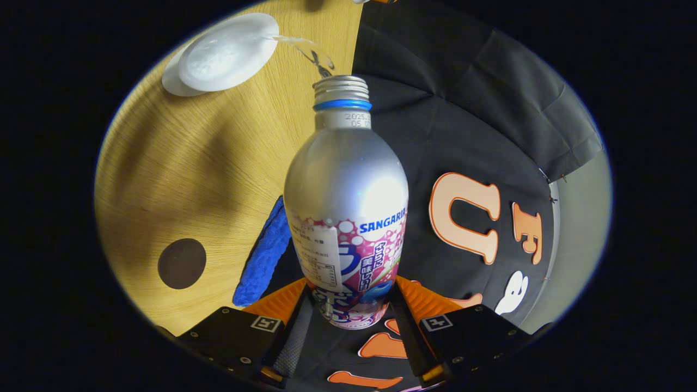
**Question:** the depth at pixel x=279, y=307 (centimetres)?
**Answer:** approx. 9.0 centimetres

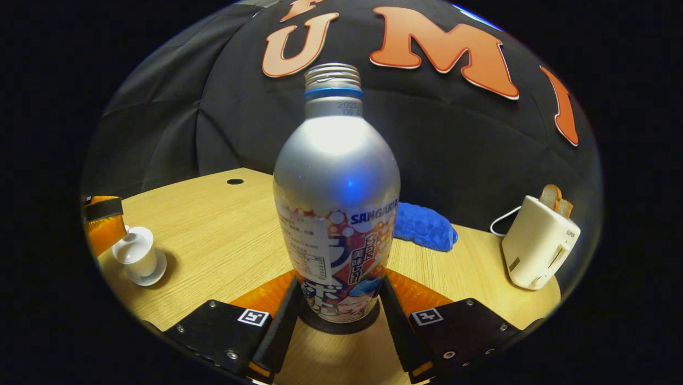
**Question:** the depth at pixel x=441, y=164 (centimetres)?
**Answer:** approx. 36.2 centimetres

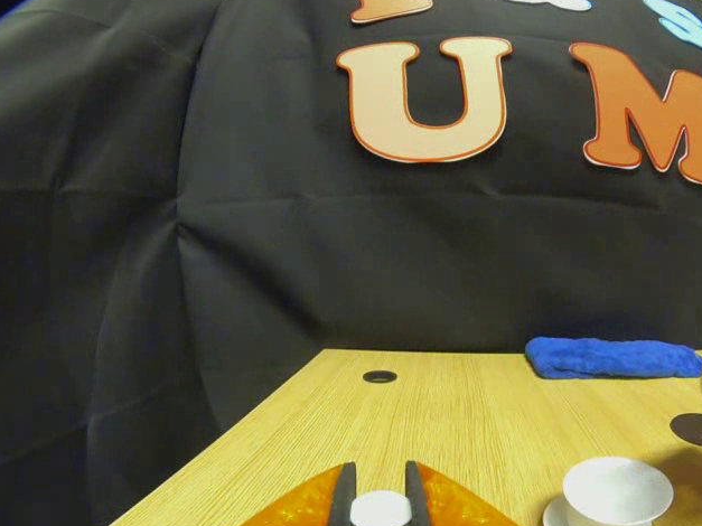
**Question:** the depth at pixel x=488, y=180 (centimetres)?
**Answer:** approx. 55.1 centimetres

